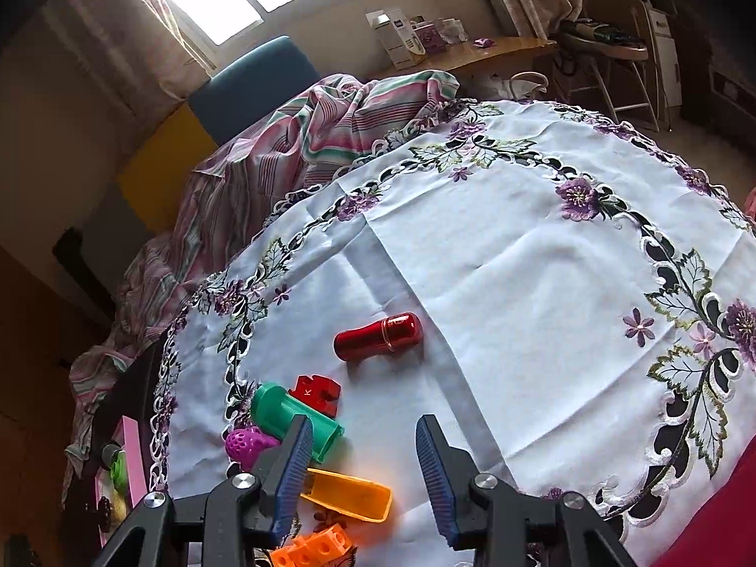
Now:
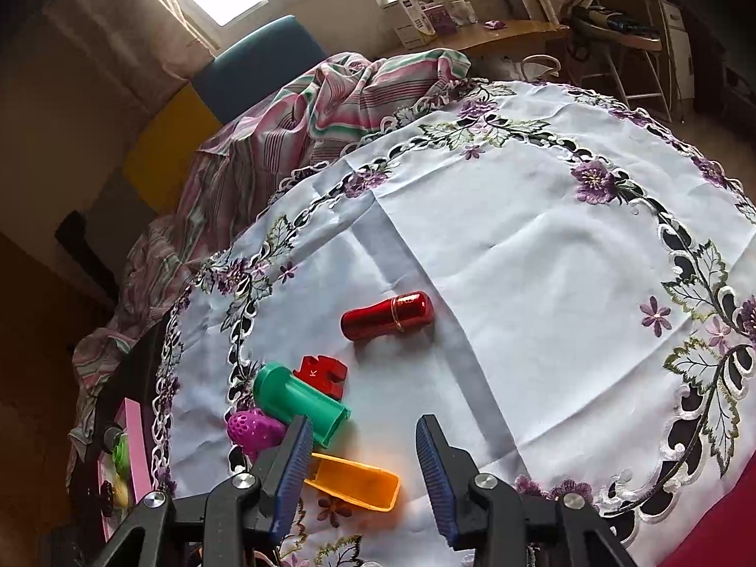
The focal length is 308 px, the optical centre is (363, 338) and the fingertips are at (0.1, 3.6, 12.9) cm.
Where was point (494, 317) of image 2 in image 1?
[479, 335]
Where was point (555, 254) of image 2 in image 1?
[538, 272]
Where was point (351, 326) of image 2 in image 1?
[343, 346]
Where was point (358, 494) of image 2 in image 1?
[352, 506]
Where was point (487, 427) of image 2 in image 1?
[475, 440]
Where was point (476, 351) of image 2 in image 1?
[463, 369]
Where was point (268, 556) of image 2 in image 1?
out of view
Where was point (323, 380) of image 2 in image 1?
[317, 399]
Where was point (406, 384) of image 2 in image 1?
[397, 402]
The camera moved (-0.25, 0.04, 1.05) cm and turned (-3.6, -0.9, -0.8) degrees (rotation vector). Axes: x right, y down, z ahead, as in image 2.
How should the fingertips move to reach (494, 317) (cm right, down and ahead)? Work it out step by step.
In image 1: (479, 335)
Lens distortion: small
Corrected for the turn = (479, 335) rotated by (3.6, 0.9, 0.8) degrees = (485, 317)
Disparity in x = 485 - 494 = -9 px, too small to triangulate
Depth by eye ≈ 20.3 cm
Right of the camera ≈ 9.2 cm
Down from the camera ≈ -1.5 cm
From the fingertips = (right, down, depth) - fingertips = (9.2, -1.5, 20.3) - (0.1, 3.6, 12.9) = (9.1, -5.1, 7.4) cm
Between the fingers? no
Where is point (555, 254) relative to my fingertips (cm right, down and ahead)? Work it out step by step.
In image 1: (538, 272)
Lens distortion: too large to triangulate
Depth by eye ≈ 19.8 cm
Right of the camera ≈ 14.8 cm
Down from the camera ≈ -6.5 cm
From the fingertips = (right, down, depth) - fingertips = (14.8, -6.5, 19.8) - (0.1, 3.6, 12.9) = (14.7, -10.1, 6.9) cm
Between the fingers? no
